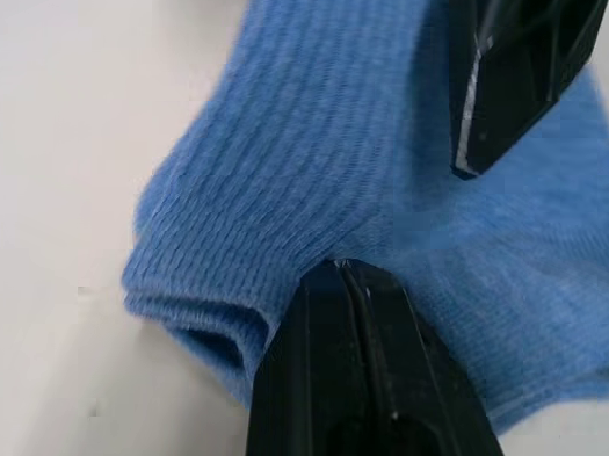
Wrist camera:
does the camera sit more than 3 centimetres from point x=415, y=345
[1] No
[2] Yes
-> 2
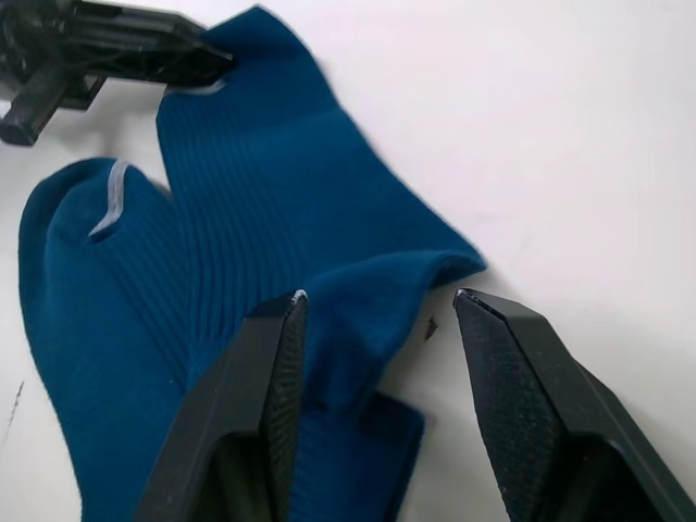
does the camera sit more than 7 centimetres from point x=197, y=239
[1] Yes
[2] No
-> 1
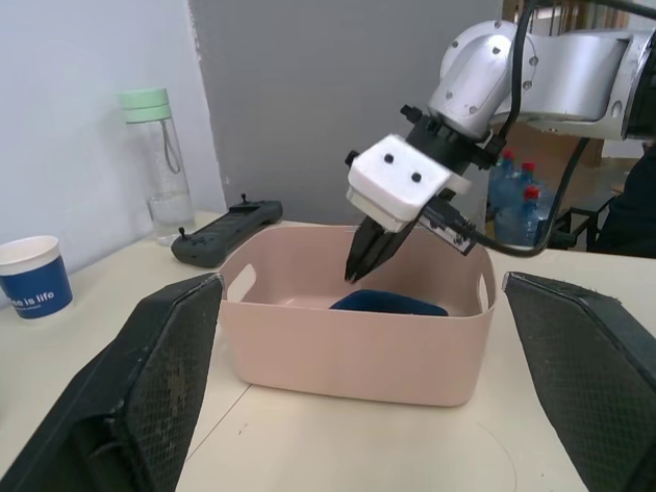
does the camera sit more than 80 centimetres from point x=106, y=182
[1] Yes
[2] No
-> 2
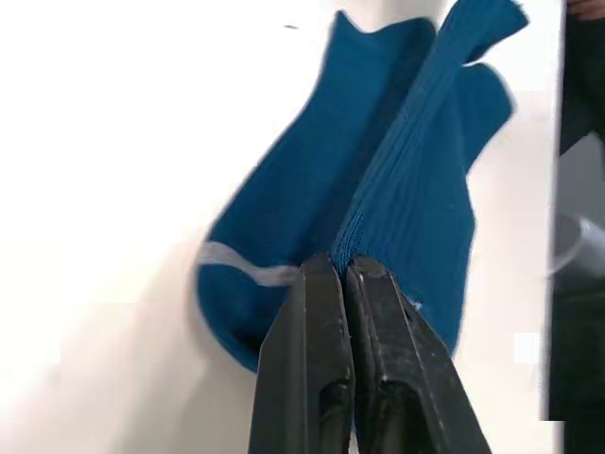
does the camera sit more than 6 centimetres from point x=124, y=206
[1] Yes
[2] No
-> 1
